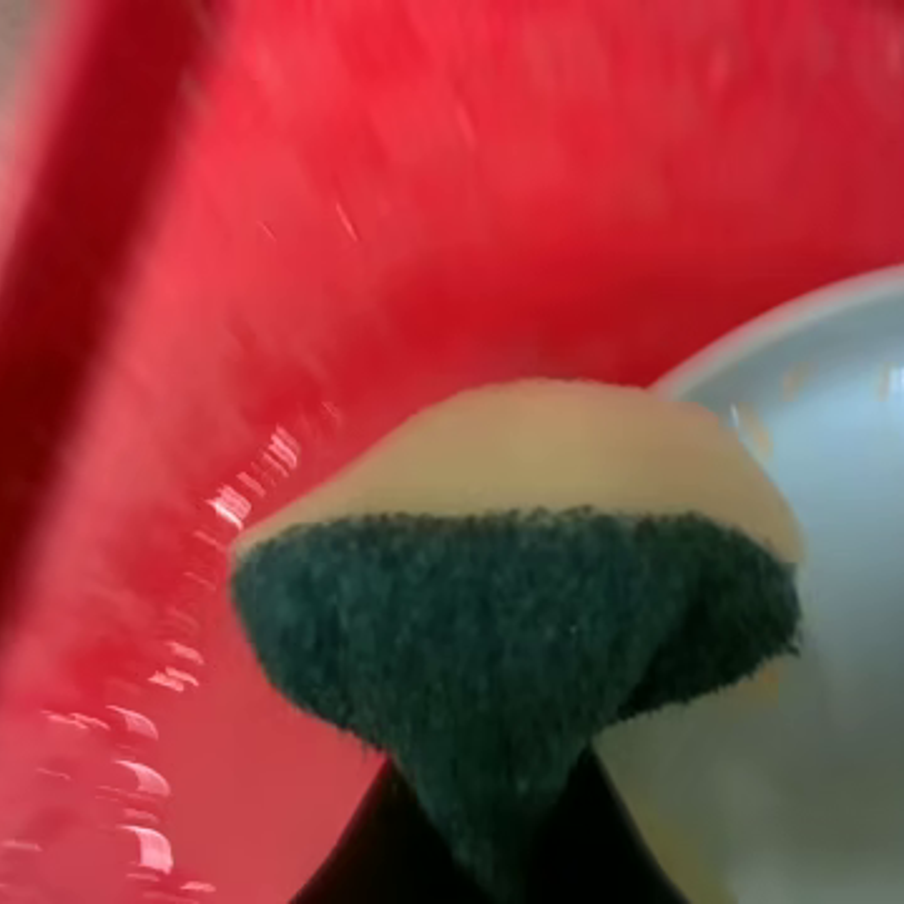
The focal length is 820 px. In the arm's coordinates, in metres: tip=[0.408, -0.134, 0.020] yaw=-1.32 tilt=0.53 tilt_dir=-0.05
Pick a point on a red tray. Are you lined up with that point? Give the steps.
Red tray: at (355, 204)
Going straight down, the gripper lands at: (491, 743)
Error right in the picture ≈ -0.017 m
Error up in the picture ≈ 0.070 m
Picture right, in the arm's axes = (cos(yaw), sin(yaw)) = (cos(-1.32), sin(-1.32)) = (0.248, -0.969)
Picture up, in the arm's axes = (-sin(yaw), cos(yaw)) = (0.969, 0.248)
Move = error right × picture right + error up × picture up = -0.017 × (0.248, -0.969) + 0.070 × (0.969, 0.248) = (0.064, 0.034) m
Goal = tip + move = (0.408, -0.134) + (0.064, 0.034) = (0.472, -0.100) m
Distance to move = √(0.064² + 0.034²) = 0.072 m
Lined up (within 0.02 m)? 0.072 ≥ 0.02, so no
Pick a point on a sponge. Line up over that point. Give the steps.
Sponge: at (523, 586)
Going straight down, the gripper lands at: (491, 743)
Error right in the picture ≈ -0.003 m
Error up in the picture ≈ 0.022 m
Picture right, in the arm's axes = (cos(yaw), sin(yaw)) = (cos(-1.32), sin(-1.32)) = (0.248, -0.969)
Picture up, in the arm's axes = (-sin(yaw), cos(yaw)) = (0.969, 0.248)
Move = error right × picture right + error up × picture up = -0.003 × (0.248, -0.969) + 0.022 × (0.969, 0.248) = (0.021, 0.008) m
Goal = tip + move = (0.408, -0.134) + (0.021, 0.008) = (0.429, -0.126) m
Distance to move = √(0.021² + 0.008²) = 0.022 m
Lined up before moving (within 0.02 m)? 0.022 ≥ 0.02, so no
